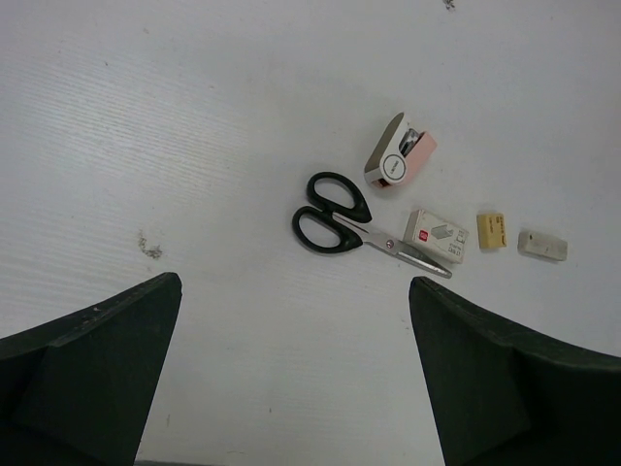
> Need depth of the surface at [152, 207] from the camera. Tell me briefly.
The surface at [152, 207] is at a depth of 26.5 cm.
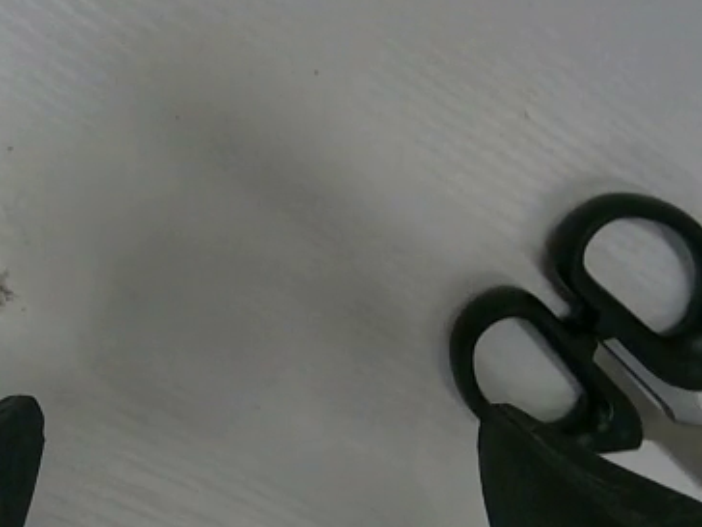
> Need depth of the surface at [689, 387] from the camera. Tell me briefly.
The surface at [689, 387] is at a depth of 18.8 cm.
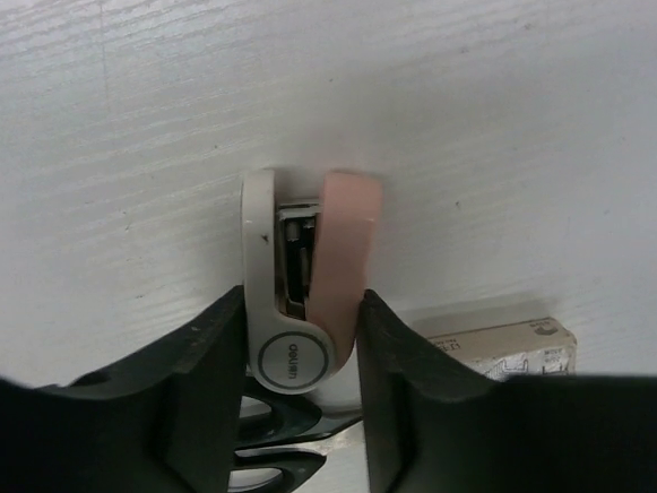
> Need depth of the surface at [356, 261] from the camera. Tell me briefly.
The surface at [356, 261] is at a depth of 12.4 cm.
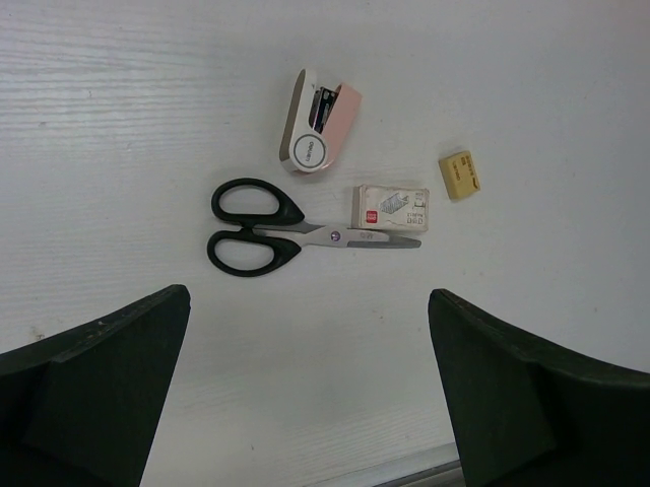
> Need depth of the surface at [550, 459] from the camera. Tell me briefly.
The surface at [550, 459] is at a depth of 7.1 cm.
